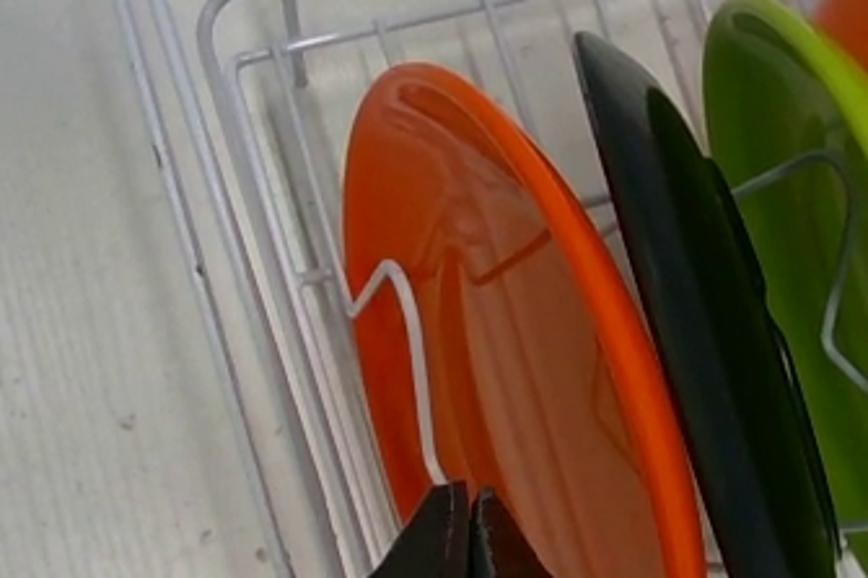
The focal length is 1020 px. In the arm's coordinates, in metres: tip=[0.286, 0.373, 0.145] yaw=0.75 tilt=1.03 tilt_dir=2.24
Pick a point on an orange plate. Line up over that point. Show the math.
Orange plate: pixel (548, 392)
Spot straight below the gripper: (406, 495)
Offset right in the picture ~ 0.015 m
Offset up in the picture ~ 0.015 m
Picture right, in the arm's axes = (cos(yaw), sin(yaw)) = (cos(0.75), sin(0.75)) = (0.732, 0.682)
Picture up, in the arm's axes = (-sin(yaw), cos(yaw)) = (-0.682, 0.732)
Move = offset right * picture right + offset up * picture up = 0.015 * (0.732, 0.682) + 0.015 * (-0.682, 0.732) = (0.001, 0.021) m
Target = tip + move = (0.286, 0.373) + (0.001, 0.021) = (0.287, 0.394) m
Distance to move = sqrt(0.001**2 + 0.021**2) = 0.021 m
Already lined up (within 0.02 m)? 0.021 >= 0.02, so no
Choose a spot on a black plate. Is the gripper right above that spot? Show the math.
Black plate: pixel (750, 439)
Spot straight below the gripper: (406, 495)
Offset right in the picture ~ 0.044 m
Offset up in the picture ~ 0.007 m
Picture right, in the arm's axes = (cos(yaw), sin(yaw)) = (cos(0.75), sin(0.75)) = (0.732, 0.682)
Picture up, in the arm's axes = (-sin(yaw), cos(yaw)) = (-0.682, 0.732)
Move = offset right * picture right + offset up * picture up = 0.044 * (0.732, 0.682) + 0.007 * (-0.682, 0.732) = (0.027, 0.035) m
Target = tip + move = (0.286, 0.373) + (0.027, 0.035) = (0.313, 0.408) m
Distance to move = sqrt(0.027**2 + 0.035**2) = 0.044 m
Lined up (within 0.02 m)? 0.044 >= 0.02, so no
